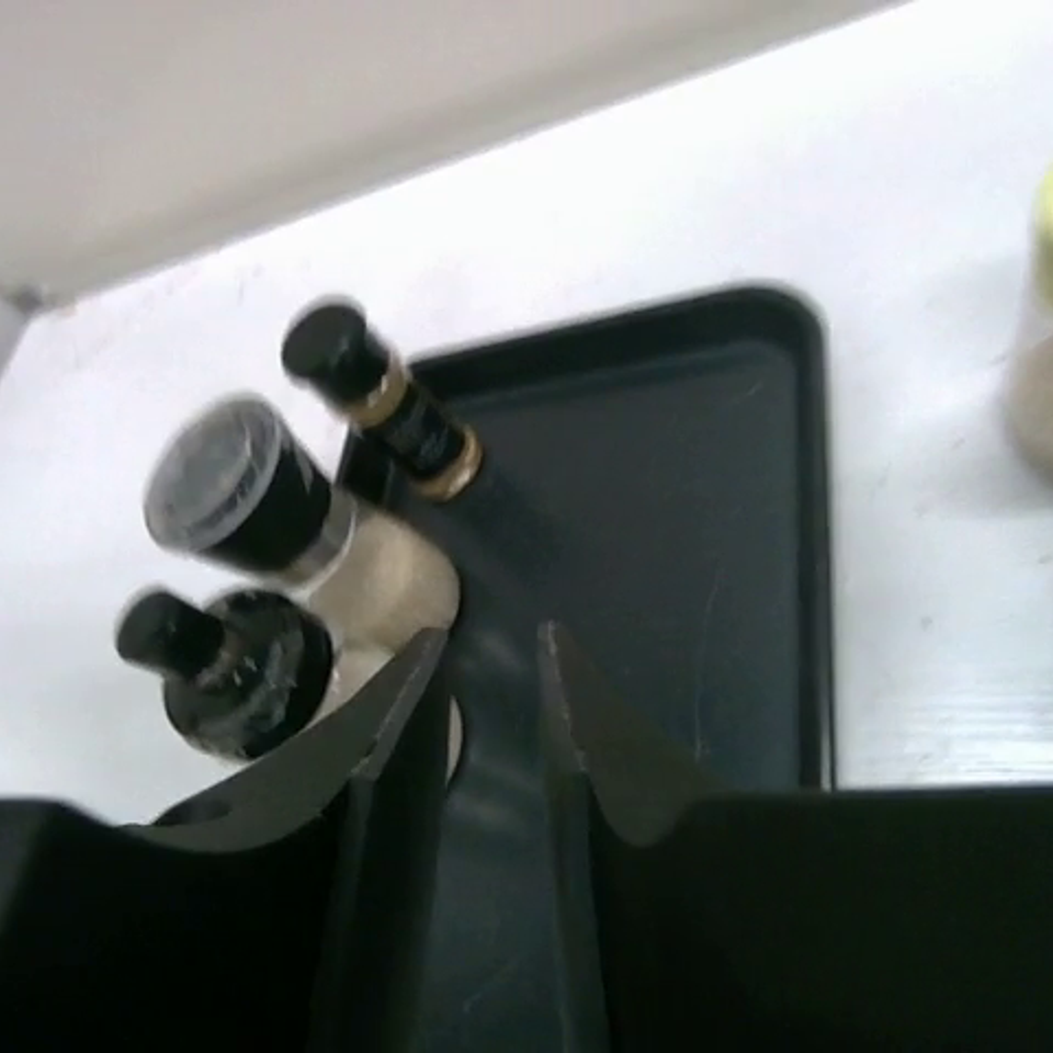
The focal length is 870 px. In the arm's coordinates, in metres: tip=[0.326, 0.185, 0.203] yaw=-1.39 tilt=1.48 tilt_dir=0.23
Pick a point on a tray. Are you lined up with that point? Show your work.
Tray: at (646, 505)
Going straight down, the gripper lands at: (768, 867)
Error right in the image ≈ -0.027 m
Error up in the image ≈ 0.152 m
Image right, in the arm's axes = (cos(yaw), sin(yaw)) = (cos(-1.39), sin(-1.39)) = (0.180, -0.984)
Image up, in the arm's axes = (-sin(yaw), cos(yaw)) = (0.984, 0.180)
Move = error right * image right + error up * image up = -0.027 * (0.180, -0.984) + 0.152 * (0.984, 0.180) = (0.145, 0.054) m
Goal = tip + move = (0.326, 0.185) + (0.145, 0.054) = (0.471, 0.239) m
Length of the move = sqrt(0.145^2 + 0.054^2) = 0.155 m
Lined up (within 0.02 m)? 0.155 >= 0.02, so no
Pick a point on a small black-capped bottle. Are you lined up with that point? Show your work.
Small black-capped bottle: at (334, 352)
Going straight down, the gripper lands at: (768, 867)
Error right in the image ≈ -0.116 m
Error up in the image ≈ 0.192 m
Image right, in the arm's axes = (cos(yaw), sin(yaw)) = (cos(-1.39), sin(-1.39)) = (0.180, -0.984)
Image up, in the arm's axes = (-sin(yaw), cos(yaw)) = (0.984, 0.180)
Move = error right * image right + error up * image up = -0.116 * (0.180, -0.984) + 0.192 * (0.984, 0.180) = (0.168, 0.149) m
Goal = tip + move = (0.326, 0.185) + (0.168, 0.149) = (0.494, 0.334) m
Length of the move = sqrt(0.168^2 + 0.149^2) = 0.225 m
Lined up (within 0.02 m)? 0.225 >= 0.02, so no
